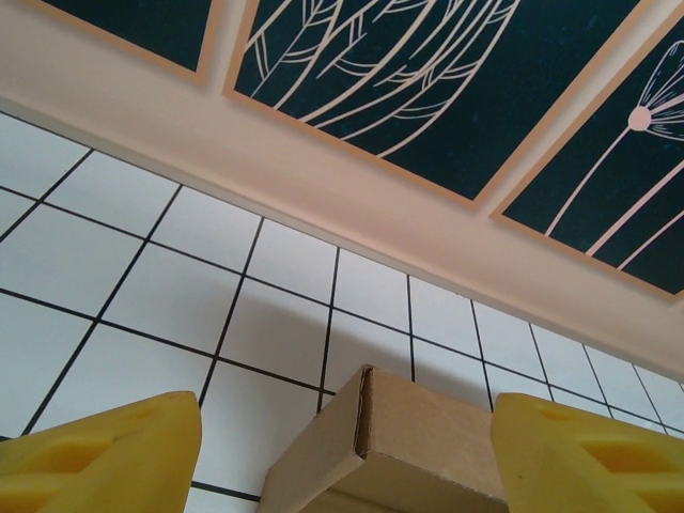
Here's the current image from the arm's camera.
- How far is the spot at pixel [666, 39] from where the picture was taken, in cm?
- Roughly 38.8 centimeters from the viewpoint.
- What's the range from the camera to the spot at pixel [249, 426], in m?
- The depth is 0.337 meters.
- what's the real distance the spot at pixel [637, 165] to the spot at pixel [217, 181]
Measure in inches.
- Roughly 19.2 inches.
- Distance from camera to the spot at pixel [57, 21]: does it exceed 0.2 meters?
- Yes
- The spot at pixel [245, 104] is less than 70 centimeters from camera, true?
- Yes
